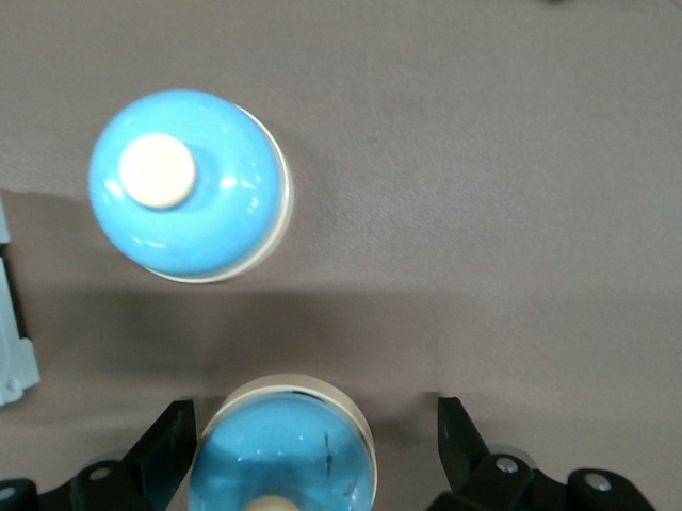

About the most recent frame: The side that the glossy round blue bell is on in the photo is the left.
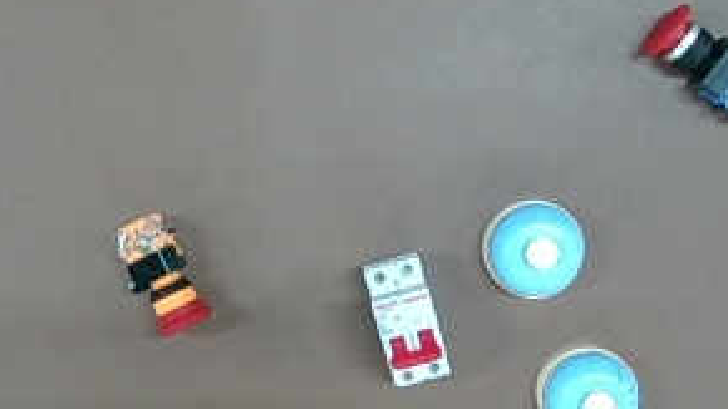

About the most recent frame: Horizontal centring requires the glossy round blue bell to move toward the left.
